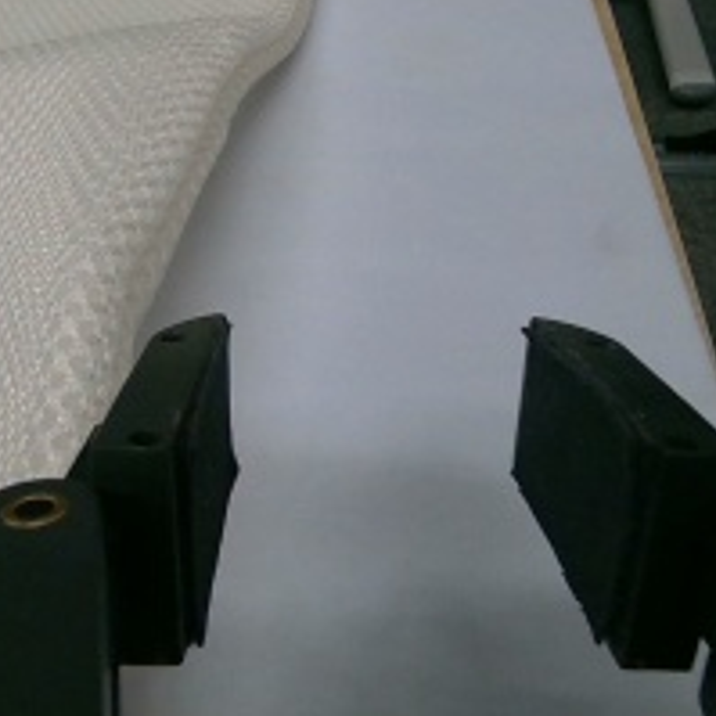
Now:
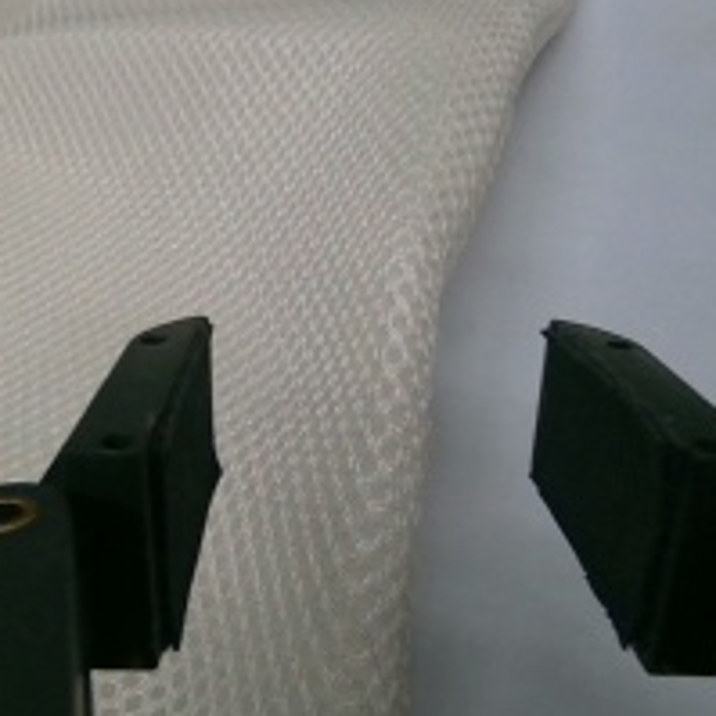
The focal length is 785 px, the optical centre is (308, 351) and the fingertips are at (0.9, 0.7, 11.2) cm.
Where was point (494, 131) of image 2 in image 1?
[190, 143]
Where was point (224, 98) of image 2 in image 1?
out of view
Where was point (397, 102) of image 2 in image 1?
[87, 127]
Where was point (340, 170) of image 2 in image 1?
[35, 204]
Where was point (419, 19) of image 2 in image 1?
[116, 48]
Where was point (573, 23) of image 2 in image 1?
[305, 46]
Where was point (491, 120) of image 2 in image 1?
[183, 133]
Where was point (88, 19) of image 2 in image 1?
out of view
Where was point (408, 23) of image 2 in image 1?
[105, 52]
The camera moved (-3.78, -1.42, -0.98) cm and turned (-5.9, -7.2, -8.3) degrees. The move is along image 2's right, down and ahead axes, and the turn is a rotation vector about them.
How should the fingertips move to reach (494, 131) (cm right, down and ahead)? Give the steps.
In image 1: (190, 143)
Lens distortion: small
Corrected for the turn = (190, 143) rotated by (5.9, 7.2, 8.3) degrees = (325, 48)
Disparity in x = 325 - 494 = -169 px
Pixels from centre = 325 - 308 = 17 px
Depth = (focal length * move right - pixels from centre * move ahead) / disparity = (785 * (-3.78) - 17 * (-0.98)) / (-169) = (-2967.3 - (-16.66)) / (-169) = -2950.64 / (-169) = 17.5 cm
Right of the camera = (x - centre x) * depth / focal length = (494 - 308) * 17.5 / 785 = 4.1 cm
Down from the camera = (y - centre y) * depth / focal length = (131 - 351) * 17.5 / 785 = -4.9 cm
Offset = (right, down, depth) - fingertips = (4.1, -4.9, 17.5) - (0.9, 0.7, 11.2) = (3.2, -5.6, 6.3) cm
Between the fingers? no
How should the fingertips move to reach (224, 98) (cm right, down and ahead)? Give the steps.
In image 1: out of view, so can't triangulate
Depth by eye: about 21.5 cm
Right of the camera = (x - centre x) * depth / focal length = (224 - 308) * 21.5 / 785 = -2.3 cm
Down from the camera = (y - centre y) * depth / focal length = (98 - 351) * 21.5 / 785 = -6.9 cm
Offset = (right, down, depth) - fingertips = (-2.3, -6.9, 21.5) - (0.9, 0.7, 11.2) = (-3.2, -7.6, 10.3) cm
Between the fingers? no
